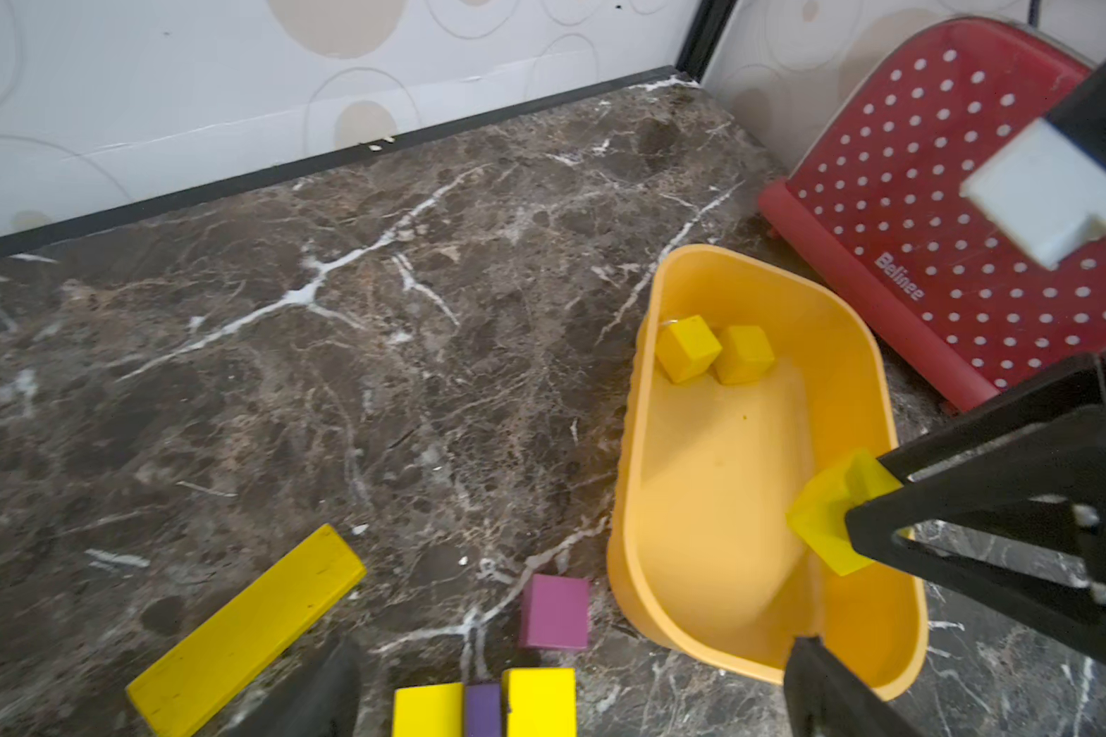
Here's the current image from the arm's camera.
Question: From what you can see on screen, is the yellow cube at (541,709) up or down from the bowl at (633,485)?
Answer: down

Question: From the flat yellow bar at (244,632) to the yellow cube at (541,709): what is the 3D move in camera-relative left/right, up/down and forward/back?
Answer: 5.1 in right / 1.3 in down / 0.1 in forward

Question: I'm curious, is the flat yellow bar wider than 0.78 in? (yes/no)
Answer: yes

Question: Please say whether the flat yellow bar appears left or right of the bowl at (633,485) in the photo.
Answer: left

